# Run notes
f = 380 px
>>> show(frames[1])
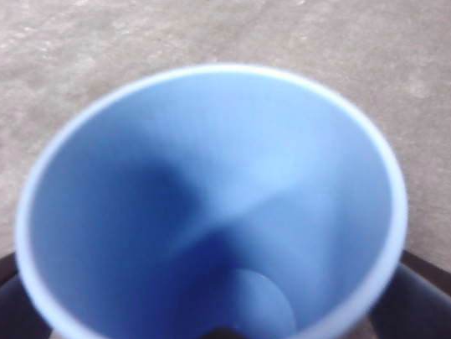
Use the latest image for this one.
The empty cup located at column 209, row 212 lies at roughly 140 mm from the camera.
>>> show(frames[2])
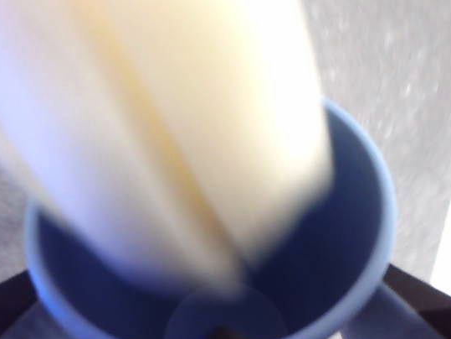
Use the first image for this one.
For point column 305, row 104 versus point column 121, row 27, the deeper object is point column 121, row 27.
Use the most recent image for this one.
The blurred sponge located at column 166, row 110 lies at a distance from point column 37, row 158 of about 28 mm.
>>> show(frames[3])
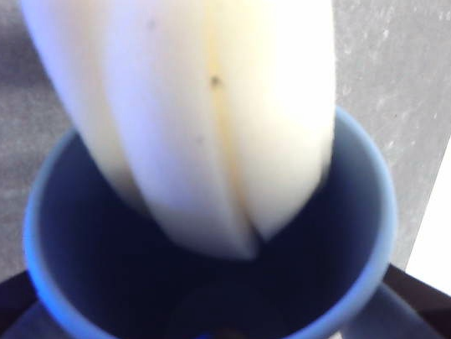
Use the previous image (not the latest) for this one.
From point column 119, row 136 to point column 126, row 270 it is 40 mm.
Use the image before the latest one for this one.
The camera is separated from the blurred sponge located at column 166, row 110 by 76 mm.
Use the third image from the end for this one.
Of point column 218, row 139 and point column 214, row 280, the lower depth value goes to point column 218, row 139.
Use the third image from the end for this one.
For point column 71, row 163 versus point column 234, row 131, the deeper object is point column 234, row 131.
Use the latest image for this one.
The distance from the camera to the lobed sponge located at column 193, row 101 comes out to 65 mm.
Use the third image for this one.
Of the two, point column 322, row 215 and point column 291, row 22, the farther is point column 322, row 215.
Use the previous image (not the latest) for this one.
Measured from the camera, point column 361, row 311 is 93 mm away.
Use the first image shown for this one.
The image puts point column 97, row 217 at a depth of 102 mm.
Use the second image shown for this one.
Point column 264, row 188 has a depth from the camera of 91 mm.
